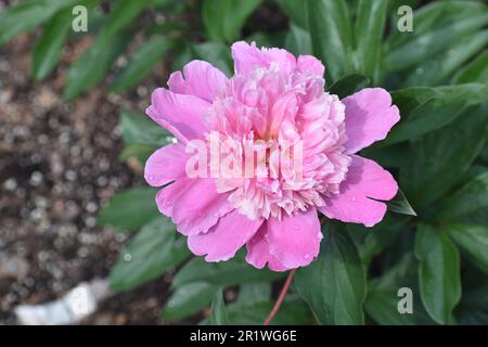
Does the outer petal seen at (225, 236) fall at a range of less than 0.3 m from the camera? Format: JSON
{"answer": false}
Does the pink peony flower fall at a range of less than 0.3 m from the camera? Format: JSON
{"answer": false}
Does the flower stem seen at (280, 298) fall at a range of less than 1.2 m from the camera? Format: JSON
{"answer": true}
Does pixel (239, 267) fall at a range of less than 0.4 m from the camera? Format: JSON
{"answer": false}
Does pixel (286, 93) fall at a range of less than 0.2 m from the camera? Format: JSON
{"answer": false}
Does pixel (197, 102) fall at a range of less than 1 m from the camera? Format: JSON
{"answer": true}
I want to know how far the pink peony flower seen at (270, 119) is from the flower stem seen at (280, 298). [m] Format: JSON
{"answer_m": 0.138}
